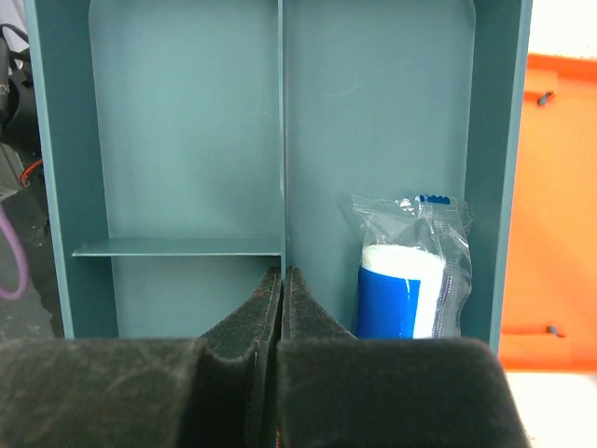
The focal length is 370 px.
Q: Pixel 392,273 and pixel 576,26: which one is nearer to the camera?
A: Pixel 392,273
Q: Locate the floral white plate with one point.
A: This image doesn't seem to have a floral white plate in it.
Q: Pixel 528,251 — depth?
A: 26.0 cm
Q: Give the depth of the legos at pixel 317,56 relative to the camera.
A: This photo doesn't show any legos.
Q: At which pixel can you see the teal tray, and how far away, in centimeters?
A: 187,140, 13.9 cm
